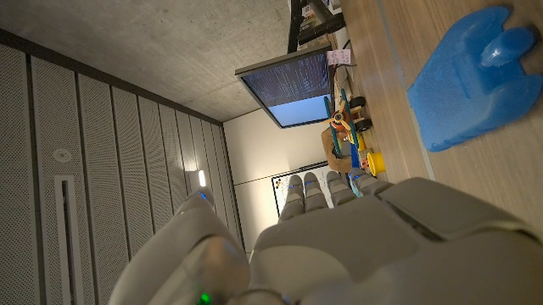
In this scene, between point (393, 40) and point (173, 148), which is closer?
point (393, 40)

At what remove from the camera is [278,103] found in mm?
973

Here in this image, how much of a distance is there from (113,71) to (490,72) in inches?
76.07

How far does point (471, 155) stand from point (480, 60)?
108 millimetres

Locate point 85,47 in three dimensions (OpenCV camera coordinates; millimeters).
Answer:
(-1152, -651, 1157)

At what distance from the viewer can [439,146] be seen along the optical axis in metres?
0.218

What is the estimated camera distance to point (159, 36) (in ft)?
3.976

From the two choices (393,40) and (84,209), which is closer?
(393,40)

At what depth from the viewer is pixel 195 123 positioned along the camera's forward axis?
2.225m

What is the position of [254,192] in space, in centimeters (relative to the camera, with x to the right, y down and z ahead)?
(-23.8, 38.8, 257.1)

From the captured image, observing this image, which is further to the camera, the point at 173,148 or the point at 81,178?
the point at 173,148

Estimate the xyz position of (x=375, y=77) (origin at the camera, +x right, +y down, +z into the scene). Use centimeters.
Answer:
(24.6, -18.5, 44.9)

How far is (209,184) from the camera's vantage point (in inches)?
87.19

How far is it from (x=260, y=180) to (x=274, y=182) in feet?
1.194

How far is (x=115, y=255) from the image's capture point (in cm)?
120.2

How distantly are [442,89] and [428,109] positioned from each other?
35mm

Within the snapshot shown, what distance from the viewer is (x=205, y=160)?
222.9cm

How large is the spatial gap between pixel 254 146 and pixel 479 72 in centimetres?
250.4

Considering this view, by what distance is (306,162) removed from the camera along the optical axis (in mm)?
2393

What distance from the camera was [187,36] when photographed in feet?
4.117

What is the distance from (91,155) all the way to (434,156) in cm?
166.7

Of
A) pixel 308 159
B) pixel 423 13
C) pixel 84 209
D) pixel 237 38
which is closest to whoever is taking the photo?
pixel 423 13

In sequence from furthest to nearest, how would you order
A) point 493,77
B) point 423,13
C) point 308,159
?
point 308,159
point 423,13
point 493,77
